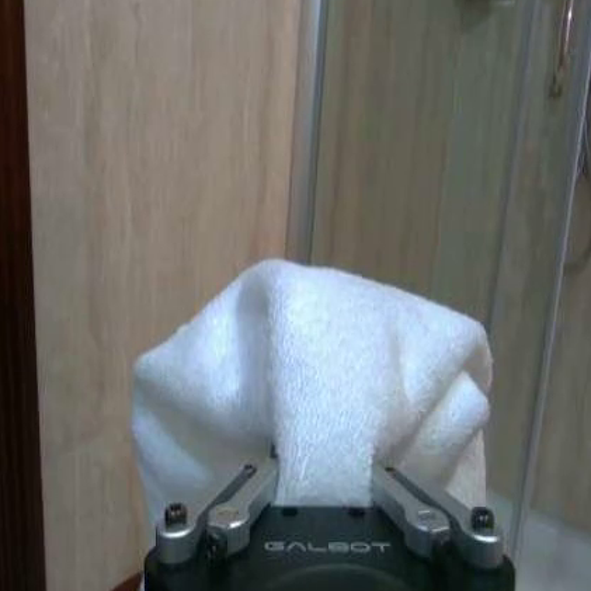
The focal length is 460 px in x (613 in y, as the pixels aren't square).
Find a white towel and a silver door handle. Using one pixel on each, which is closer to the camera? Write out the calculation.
White towel: at (331, 365), depth ~ 17.7 cm
Silver door handle: at (562, 61), depth ~ 63.0 cm
Depths: 17.7 < 63.0
Closer: white towel
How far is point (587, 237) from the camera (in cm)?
126.0
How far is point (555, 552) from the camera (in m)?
1.316
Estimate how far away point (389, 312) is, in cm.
20.3
